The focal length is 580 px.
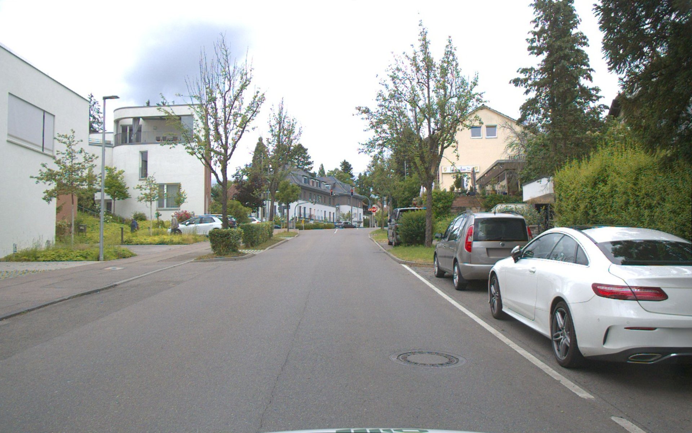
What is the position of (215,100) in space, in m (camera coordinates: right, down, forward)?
(-5.00, -3.91, 21.37)

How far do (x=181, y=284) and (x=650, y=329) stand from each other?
11421 millimetres

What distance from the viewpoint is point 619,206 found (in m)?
12.5

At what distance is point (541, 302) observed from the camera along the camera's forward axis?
7.00 m

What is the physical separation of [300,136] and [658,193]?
28.9 m

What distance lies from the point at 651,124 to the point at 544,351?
689 centimetres

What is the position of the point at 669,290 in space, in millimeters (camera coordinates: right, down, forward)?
(2837, 661, 5197)

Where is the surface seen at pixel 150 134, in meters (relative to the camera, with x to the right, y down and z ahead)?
(-19.98, -7.45, 57.86)

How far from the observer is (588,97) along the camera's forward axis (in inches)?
864

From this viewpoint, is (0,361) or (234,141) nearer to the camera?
(0,361)

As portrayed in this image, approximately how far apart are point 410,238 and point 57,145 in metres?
17.1

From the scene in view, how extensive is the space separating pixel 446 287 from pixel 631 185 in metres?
4.35

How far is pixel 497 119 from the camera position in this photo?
183 feet

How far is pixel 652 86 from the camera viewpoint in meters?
10.00

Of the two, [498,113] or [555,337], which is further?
[498,113]

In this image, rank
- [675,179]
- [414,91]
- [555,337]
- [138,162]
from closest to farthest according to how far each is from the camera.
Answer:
[555,337] < [675,179] < [414,91] < [138,162]

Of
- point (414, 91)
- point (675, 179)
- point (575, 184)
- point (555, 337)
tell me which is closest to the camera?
point (555, 337)

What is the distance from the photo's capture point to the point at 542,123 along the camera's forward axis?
21540 millimetres

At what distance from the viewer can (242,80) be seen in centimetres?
2275

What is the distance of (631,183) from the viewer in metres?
12.0

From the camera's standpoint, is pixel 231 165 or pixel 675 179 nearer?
pixel 675 179

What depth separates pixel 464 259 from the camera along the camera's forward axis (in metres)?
12.2

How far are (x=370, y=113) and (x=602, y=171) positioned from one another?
10.9 m
